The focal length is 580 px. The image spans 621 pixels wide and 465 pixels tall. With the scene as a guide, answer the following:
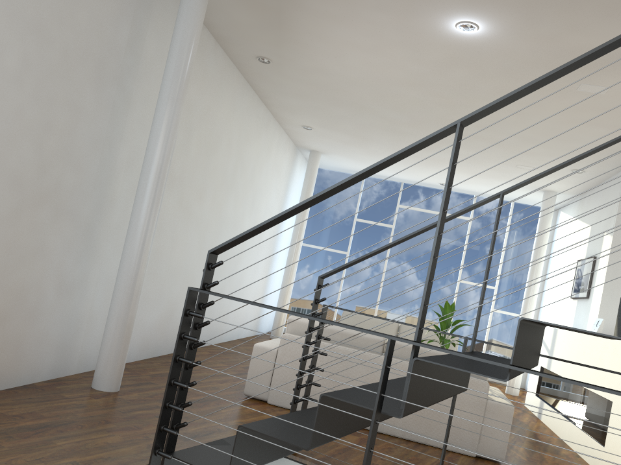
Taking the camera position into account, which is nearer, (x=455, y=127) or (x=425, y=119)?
(x=455, y=127)

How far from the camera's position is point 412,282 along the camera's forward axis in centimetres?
789

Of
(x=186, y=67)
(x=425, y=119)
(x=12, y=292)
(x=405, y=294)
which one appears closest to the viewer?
(x=12, y=292)

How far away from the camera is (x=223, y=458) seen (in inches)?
75.0

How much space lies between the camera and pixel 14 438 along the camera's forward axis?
2.14m

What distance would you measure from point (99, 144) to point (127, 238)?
1.72ft

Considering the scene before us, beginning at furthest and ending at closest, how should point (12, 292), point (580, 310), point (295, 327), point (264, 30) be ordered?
1. point (580, 310)
2. point (264, 30)
3. point (295, 327)
4. point (12, 292)

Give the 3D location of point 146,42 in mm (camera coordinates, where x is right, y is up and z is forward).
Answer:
(-953, 1106, 3388)

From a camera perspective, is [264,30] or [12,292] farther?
[264,30]

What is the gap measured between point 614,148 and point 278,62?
287 cm

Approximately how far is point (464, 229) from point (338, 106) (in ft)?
11.0

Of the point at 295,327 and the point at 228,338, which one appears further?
the point at 228,338

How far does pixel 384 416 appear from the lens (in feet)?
7.28

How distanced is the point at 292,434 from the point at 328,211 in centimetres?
653

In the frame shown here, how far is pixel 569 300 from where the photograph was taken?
6.19 meters

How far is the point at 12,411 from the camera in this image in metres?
2.43

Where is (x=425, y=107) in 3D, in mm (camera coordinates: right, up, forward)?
(956, 1033, 4802)

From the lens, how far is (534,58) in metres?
3.51

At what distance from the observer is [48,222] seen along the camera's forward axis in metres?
2.82

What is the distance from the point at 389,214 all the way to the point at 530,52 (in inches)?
184

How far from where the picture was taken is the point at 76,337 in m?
3.23

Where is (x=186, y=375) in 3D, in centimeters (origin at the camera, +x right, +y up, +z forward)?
(-41, -47, 188)

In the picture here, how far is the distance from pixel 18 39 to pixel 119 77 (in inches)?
31.0
